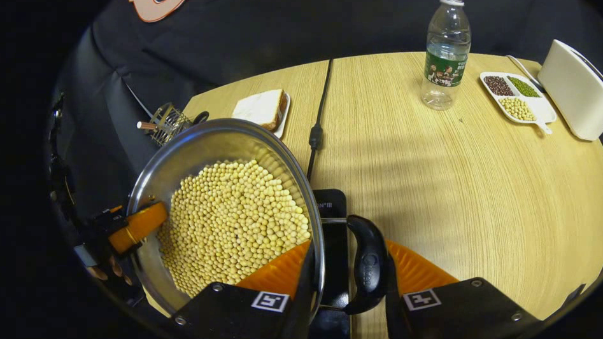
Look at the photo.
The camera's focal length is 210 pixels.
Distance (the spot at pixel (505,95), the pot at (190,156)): 55.7 centimeters
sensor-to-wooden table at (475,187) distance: 22.1 centimeters
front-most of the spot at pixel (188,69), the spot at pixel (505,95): the spot at pixel (505,95)
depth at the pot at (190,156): 23.9 centimeters
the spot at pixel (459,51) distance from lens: 17.0 centimeters
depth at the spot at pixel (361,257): 11.9 centimeters
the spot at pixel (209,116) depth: 50.8 centimeters
